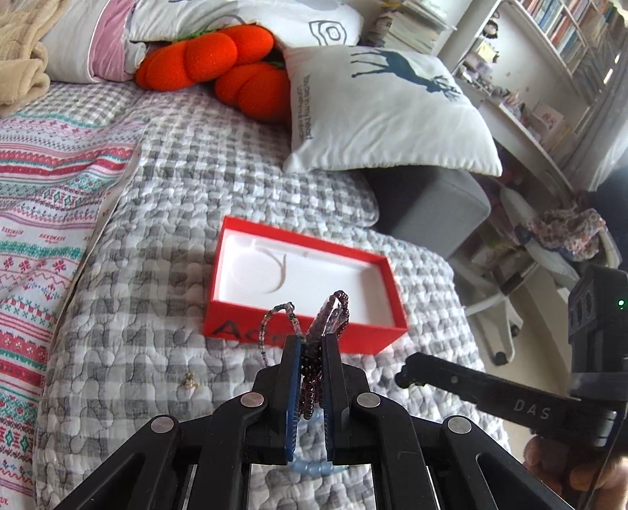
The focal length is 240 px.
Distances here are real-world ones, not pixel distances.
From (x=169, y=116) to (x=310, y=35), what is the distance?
0.443 m

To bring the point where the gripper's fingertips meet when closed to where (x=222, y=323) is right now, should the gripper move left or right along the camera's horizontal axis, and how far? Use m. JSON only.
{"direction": "left", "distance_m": 0.073}

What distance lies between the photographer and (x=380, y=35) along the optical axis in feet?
2.309

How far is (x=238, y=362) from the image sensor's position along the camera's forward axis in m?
0.231

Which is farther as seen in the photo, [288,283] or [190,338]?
[288,283]

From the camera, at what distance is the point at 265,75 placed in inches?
21.12

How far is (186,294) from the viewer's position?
250 millimetres

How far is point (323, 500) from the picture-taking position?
174 millimetres

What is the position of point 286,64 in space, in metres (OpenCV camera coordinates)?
(-0.065, -0.453, 0.544)

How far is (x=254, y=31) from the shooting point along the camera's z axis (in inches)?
20.21

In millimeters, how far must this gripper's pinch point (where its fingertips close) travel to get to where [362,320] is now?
152

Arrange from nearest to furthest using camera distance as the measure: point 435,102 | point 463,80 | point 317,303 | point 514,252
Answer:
point 317,303 → point 435,102 → point 463,80 → point 514,252

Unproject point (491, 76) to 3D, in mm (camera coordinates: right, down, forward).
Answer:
(821, -873, 948)

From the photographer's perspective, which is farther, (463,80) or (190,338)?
(463,80)

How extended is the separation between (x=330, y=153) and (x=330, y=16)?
57.3 centimetres

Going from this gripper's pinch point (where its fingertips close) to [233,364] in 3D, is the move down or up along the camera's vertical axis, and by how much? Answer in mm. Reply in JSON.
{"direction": "down", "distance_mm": 50}

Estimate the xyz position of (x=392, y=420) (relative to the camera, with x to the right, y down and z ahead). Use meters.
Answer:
(0.021, 0.043, 0.070)

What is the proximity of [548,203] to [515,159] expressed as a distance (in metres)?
0.280

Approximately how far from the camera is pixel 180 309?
0.775ft

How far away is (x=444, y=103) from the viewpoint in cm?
43.3

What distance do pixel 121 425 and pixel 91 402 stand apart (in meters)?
0.031

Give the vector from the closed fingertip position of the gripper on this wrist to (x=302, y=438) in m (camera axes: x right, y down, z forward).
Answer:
(-0.010, 0.108, 0.078)

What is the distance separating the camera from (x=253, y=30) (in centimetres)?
51.3

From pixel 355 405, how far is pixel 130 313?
0.216 metres

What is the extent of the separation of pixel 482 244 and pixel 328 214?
1250 mm

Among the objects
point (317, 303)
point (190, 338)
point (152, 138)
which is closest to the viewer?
point (190, 338)

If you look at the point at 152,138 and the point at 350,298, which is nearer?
the point at 350,298
